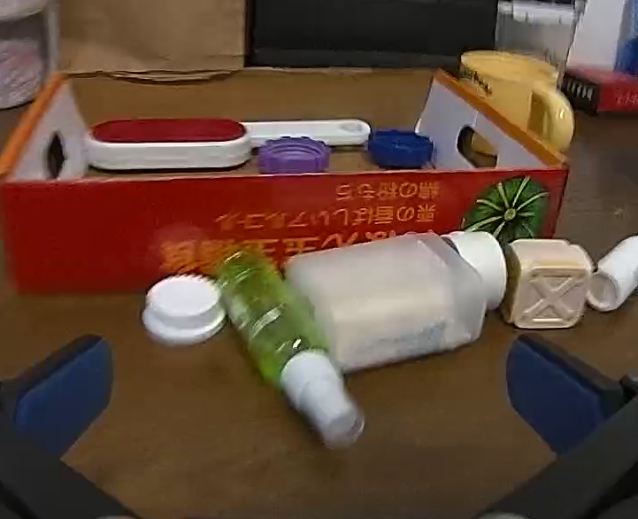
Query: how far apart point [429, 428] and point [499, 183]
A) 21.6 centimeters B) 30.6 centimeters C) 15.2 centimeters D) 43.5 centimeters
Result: C)
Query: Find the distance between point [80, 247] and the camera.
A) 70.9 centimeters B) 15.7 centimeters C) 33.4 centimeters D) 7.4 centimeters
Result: C)
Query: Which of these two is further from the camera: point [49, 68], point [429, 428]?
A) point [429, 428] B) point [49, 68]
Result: B)
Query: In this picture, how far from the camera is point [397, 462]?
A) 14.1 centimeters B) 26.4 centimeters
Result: B)
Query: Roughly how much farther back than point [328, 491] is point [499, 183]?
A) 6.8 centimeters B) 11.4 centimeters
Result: B)
